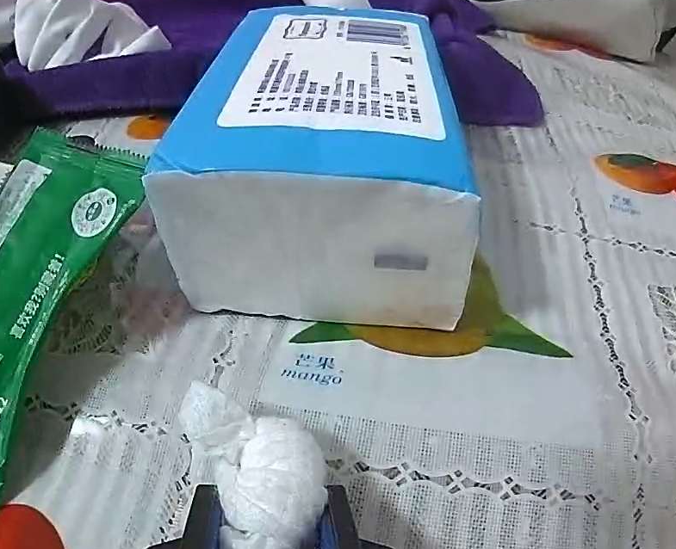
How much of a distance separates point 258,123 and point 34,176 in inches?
2.97

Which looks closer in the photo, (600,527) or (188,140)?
(600,527)

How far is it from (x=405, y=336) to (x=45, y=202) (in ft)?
0.393

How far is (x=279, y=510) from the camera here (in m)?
0.097

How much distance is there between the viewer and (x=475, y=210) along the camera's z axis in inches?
5.20

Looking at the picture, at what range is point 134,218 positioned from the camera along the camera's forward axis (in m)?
0.208

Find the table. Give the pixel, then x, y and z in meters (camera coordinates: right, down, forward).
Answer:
[646, 385], at (0.102, 0.031, 0.150)

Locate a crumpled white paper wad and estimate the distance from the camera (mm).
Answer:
(269, 496), 99 mm

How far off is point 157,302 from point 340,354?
2.55 inches

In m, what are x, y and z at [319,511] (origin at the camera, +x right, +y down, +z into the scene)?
(-0.003, 0.049, 0.103)

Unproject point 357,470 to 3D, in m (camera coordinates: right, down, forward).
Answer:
(0.006, 0.049, 0.128)

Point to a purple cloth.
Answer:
[189, 40]

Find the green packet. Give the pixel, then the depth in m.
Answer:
(1, 314), 0.133 m

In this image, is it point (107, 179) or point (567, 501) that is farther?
point (107, 179)

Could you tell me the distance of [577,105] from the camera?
0.310 meters

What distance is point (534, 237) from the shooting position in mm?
203

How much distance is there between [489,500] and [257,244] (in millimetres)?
92

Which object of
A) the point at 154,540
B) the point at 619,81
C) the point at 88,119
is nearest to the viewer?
the point at 154,540

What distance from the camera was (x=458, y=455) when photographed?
0.132m

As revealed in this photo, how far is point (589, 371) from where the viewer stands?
154 mm

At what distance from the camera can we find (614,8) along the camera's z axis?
388 mm
